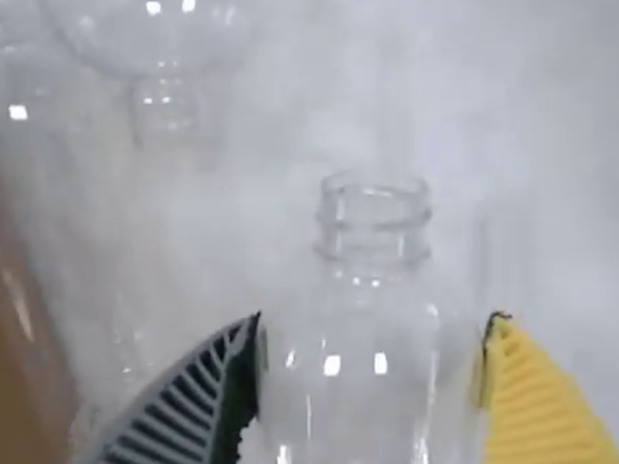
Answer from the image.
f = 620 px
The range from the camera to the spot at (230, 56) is 16 cm.
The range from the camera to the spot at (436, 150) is 16 cm.
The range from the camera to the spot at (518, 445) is 10 cm.
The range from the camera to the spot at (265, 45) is 16 cm.
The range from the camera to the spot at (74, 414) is 21 cm.
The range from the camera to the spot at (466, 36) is 15 cm.
